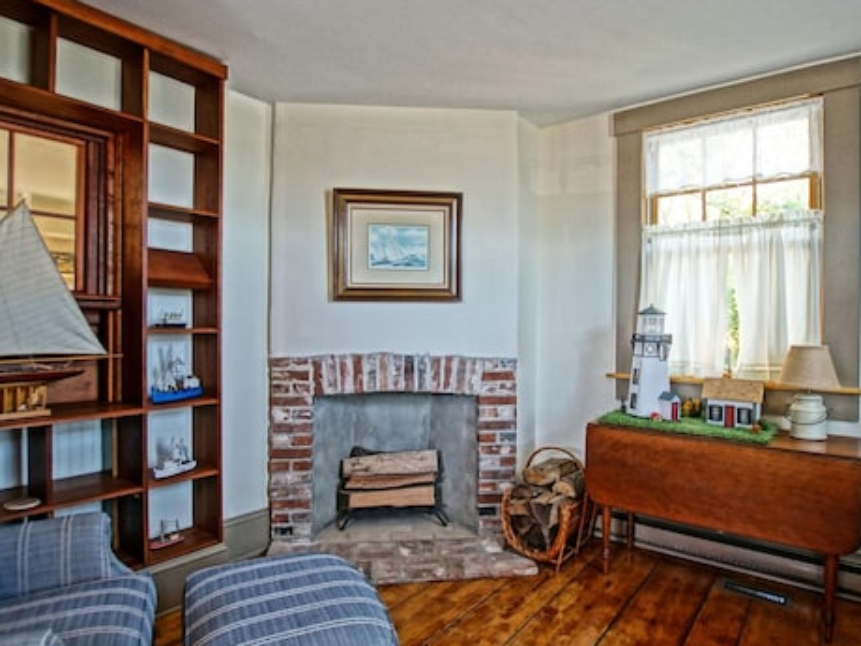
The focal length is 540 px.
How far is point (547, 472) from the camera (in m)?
2.798
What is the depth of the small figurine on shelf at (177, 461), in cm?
238.6
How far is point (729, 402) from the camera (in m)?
2.406
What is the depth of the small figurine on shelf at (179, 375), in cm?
239.6
